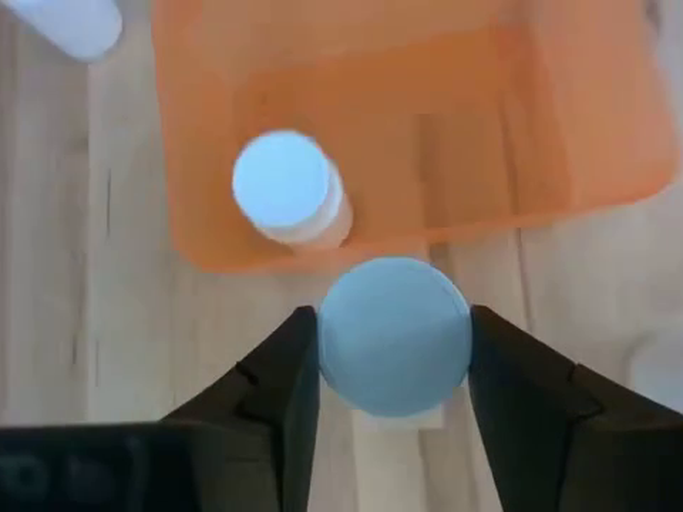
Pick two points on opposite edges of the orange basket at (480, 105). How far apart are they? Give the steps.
True size ≈ 19.2 cm
Opposite edges: (163, 138), (666, 102)
Apparent size = √((666 − 163)² + (138 − 102)²) = 504 px
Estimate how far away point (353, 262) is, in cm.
23.3
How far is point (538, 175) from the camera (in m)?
0.23
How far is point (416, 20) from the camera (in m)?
0.25
